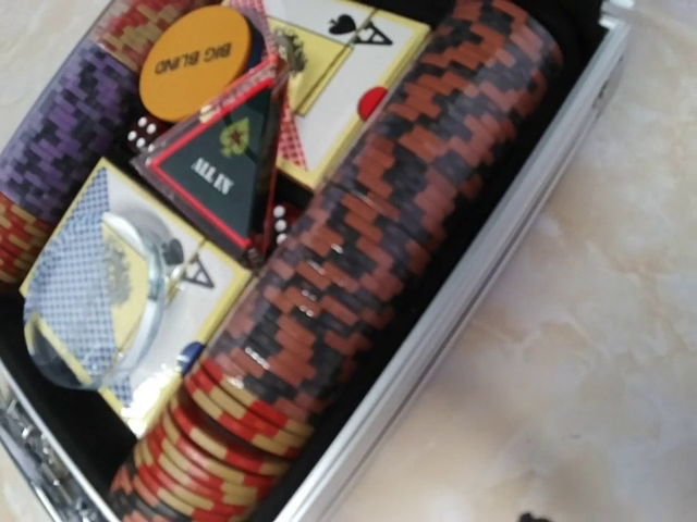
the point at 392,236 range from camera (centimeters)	13.8
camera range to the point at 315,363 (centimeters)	13.7
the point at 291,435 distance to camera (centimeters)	13.9
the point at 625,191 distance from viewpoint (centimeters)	15.8
